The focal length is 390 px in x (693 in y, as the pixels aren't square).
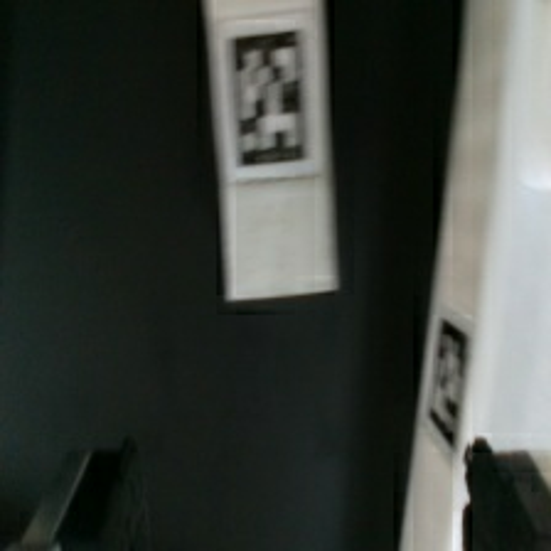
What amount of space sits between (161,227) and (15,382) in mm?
62

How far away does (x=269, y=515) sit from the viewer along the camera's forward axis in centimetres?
14.2

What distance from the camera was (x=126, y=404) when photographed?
0.141m

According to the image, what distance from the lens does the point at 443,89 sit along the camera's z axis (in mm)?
133

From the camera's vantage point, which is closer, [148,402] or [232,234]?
[232,234]

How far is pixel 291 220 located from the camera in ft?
0.354

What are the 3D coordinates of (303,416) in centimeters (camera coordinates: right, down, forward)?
(0.9, 3.0, 14.0)

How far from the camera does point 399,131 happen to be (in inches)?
5.29

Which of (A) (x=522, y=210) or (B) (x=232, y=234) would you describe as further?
(A) (x=522, y=210)

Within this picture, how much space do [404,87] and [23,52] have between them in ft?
0.433

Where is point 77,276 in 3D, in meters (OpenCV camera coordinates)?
(-0.072, 0.001, 0.138)

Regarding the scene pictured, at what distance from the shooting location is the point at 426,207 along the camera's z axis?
136 mm

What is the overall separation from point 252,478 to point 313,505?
2.3cm

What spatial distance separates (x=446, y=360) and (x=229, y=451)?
0.078 metres

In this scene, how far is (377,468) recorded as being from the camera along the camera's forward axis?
0.141 metres

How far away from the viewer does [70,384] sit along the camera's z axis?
140 mm

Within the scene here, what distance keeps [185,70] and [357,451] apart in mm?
97

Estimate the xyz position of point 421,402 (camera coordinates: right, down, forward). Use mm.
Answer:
(51, 26, 139)

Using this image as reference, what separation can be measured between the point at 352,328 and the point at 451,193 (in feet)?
0.141

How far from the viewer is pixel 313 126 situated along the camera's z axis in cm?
10.6

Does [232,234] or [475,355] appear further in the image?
[475,355]
